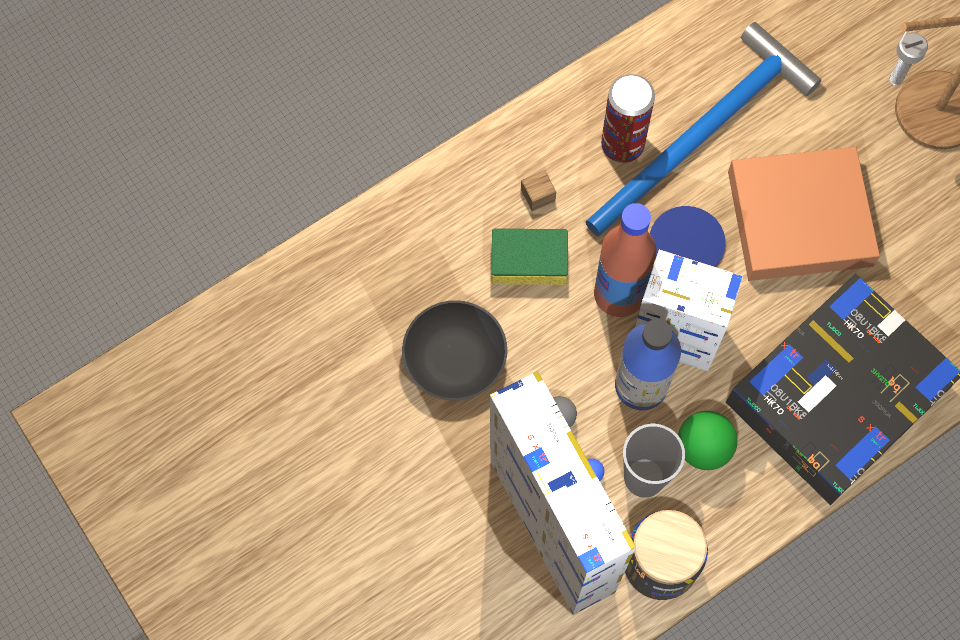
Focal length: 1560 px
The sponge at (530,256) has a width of 0.09 m.
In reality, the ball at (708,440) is 0.06 m wide.
